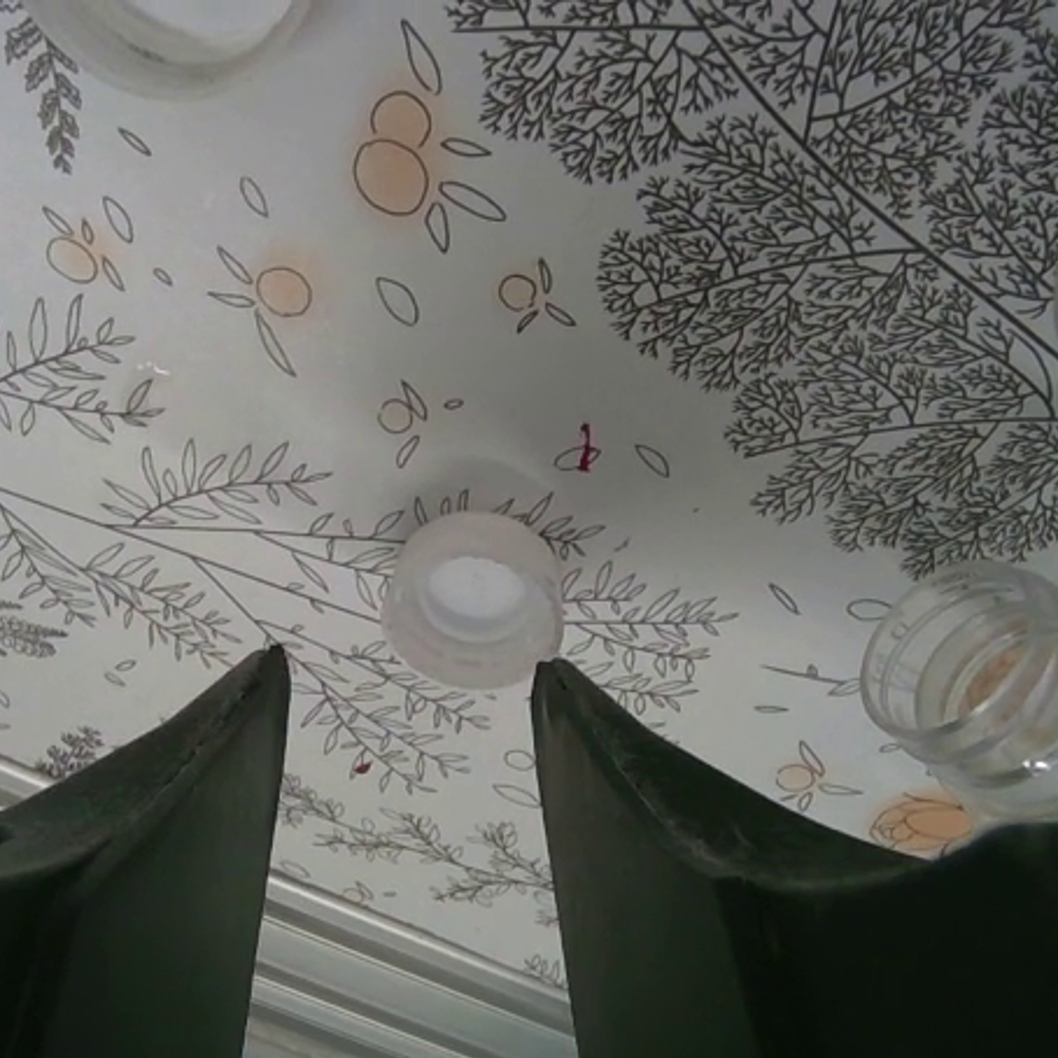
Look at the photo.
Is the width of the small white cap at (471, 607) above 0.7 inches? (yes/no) Yes
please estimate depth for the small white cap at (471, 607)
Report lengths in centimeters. About 16 centimeters
